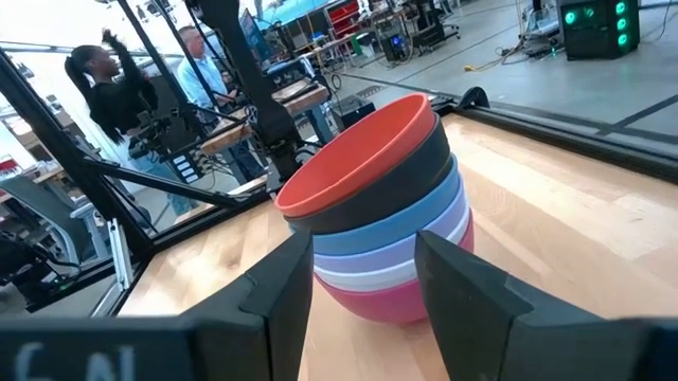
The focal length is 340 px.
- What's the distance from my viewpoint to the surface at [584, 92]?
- roughly 248.6 cm
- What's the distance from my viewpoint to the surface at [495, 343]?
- roughly 6.4 cm
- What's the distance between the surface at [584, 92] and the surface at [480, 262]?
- roughly 308.8 cm
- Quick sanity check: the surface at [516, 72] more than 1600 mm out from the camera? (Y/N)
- Y
